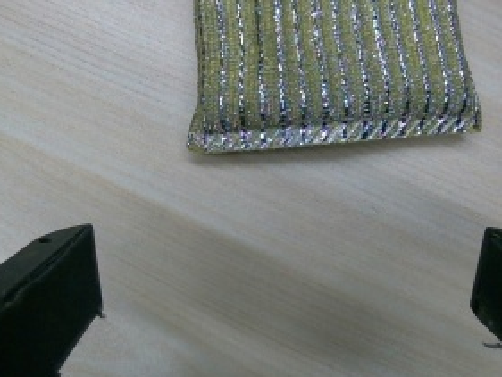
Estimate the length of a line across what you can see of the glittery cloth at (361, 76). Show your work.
Real size ≈ 9.2 cm
Opposite edges: (199, 76), (470, 76)
Size in the image = 470 − 199 = 271 px
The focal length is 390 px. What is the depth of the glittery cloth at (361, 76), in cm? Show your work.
Depth = focal length × real size / size in the image = 390 × 9.2 / 271 = 13.2 cm
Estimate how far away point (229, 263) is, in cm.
13.1
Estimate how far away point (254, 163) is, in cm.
13.5
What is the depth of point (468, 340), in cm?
12.9
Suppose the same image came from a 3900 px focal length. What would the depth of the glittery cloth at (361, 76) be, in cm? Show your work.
Depth = focal length × real size / size in the image = 3900 × 9.2 / 271 = 132.4 cm
